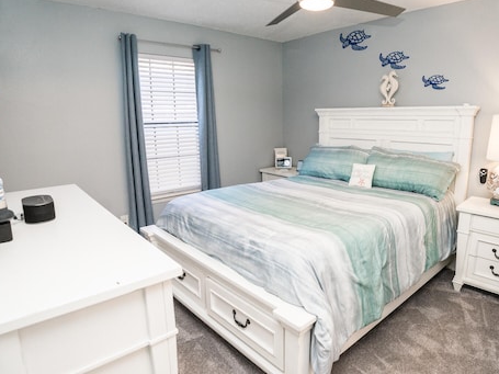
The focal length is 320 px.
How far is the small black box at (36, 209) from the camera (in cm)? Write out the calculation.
Endpoints: (22, 209), (55, 209)
Actual size ~ 14.2 cm
Size in pixels = 55 - 22 = 33 px
Distance = focal length * actual size / size in pixels = 320 * 14.2 / 33 = 137.7 cm
